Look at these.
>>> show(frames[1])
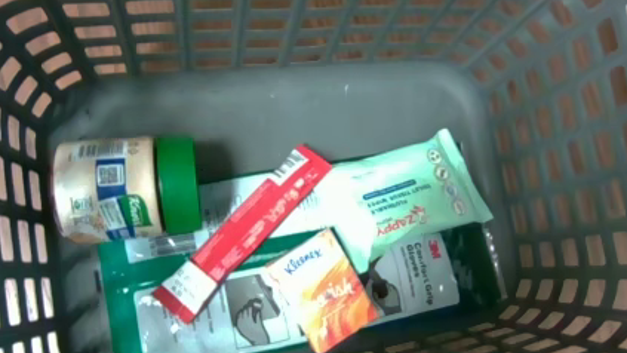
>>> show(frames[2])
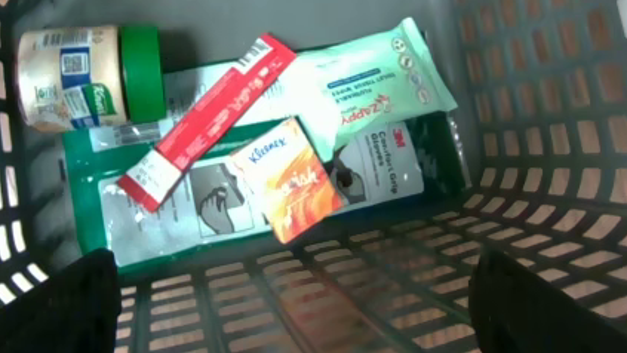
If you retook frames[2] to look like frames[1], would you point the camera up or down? up
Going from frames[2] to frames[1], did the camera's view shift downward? no
